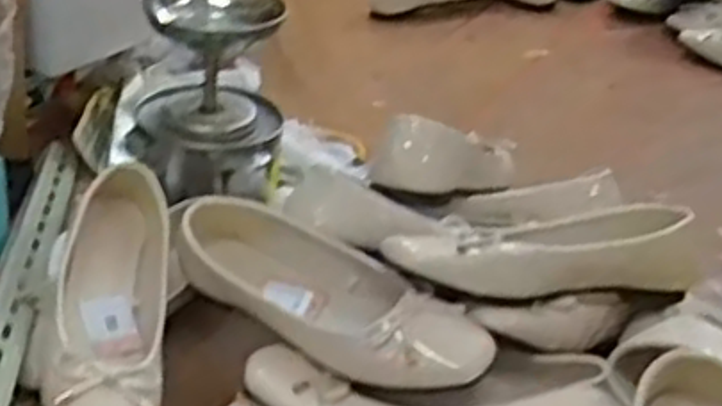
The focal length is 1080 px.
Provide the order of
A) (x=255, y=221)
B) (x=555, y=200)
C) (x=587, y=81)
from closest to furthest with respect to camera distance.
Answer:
1. (x=255, y=221)
2. (x=555, y=200)
3. (x=587, y=81)

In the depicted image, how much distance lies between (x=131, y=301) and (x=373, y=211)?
0.20 meters

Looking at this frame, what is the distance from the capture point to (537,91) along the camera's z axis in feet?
4.93

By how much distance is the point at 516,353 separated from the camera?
0.79 metres

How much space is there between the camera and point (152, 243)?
0.82 m

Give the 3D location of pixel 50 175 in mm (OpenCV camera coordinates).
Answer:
(-298, -27, 1014)

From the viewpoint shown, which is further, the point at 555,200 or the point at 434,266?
the point at 555,200

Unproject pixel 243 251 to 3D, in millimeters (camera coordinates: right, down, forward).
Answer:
(-89, 37, 812)

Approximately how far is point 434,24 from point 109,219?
928 millimetres

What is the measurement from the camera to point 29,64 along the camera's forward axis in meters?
1.06

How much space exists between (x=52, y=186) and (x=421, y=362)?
447 millimetres

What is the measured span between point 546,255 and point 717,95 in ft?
2.34

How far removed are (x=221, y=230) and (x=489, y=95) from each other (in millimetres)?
766

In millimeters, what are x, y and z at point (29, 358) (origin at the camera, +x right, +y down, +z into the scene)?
(-237, 112, 752)

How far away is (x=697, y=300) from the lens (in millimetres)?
1041

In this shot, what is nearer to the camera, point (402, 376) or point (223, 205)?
point (402, 376)

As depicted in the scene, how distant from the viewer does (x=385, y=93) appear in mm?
1454

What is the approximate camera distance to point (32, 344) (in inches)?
29.80

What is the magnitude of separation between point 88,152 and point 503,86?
65.9 cm

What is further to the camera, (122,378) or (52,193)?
(52,193)

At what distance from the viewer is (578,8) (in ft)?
5.73

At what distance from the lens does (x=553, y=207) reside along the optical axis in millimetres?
947

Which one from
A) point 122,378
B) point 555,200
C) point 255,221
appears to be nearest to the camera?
point 122,378
